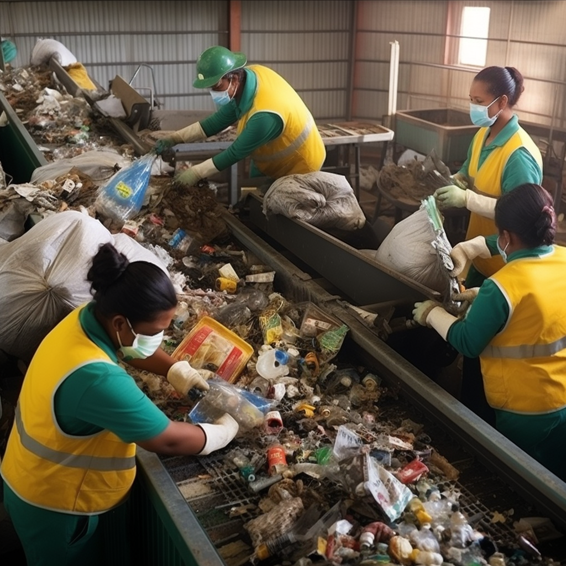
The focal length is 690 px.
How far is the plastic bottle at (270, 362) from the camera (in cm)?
266.2
